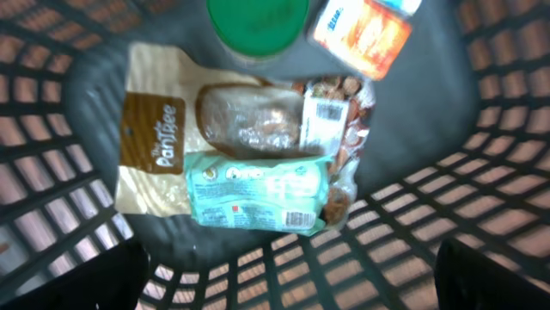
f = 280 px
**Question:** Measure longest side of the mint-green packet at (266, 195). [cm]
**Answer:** 12.2 cm

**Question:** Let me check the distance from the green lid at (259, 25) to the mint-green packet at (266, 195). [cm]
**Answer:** 13.4 cm

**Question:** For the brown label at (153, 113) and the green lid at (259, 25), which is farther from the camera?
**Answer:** the brown label

